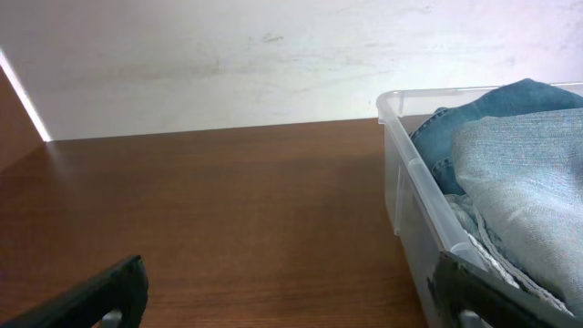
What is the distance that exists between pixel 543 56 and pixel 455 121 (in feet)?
1.475

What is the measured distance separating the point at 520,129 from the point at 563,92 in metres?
0.166

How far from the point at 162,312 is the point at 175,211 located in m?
0.154

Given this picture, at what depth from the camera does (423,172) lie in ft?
0.658

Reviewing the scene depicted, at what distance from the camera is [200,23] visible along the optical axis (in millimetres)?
537

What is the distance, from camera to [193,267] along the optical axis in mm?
318

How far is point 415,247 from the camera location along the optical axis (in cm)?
26.2

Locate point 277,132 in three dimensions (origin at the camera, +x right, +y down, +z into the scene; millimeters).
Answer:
(-30, -66, 600)

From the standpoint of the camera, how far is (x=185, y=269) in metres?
0.316

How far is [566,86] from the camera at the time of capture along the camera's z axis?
313mm

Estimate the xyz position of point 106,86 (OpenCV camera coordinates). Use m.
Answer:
(-0.378, -0.160, 0.595)

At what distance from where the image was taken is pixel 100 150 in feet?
1.948

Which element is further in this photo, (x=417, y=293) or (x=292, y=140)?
(x=292, y=140)

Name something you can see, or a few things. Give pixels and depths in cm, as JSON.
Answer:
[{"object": "white wall", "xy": [228, 55], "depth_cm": 56.5}]

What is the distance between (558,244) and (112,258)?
392 mm

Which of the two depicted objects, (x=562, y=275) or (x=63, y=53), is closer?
(x=562, y=275)

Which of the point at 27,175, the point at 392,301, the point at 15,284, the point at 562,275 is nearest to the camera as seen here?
the point at 562,275

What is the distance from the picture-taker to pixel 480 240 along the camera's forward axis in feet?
0.512
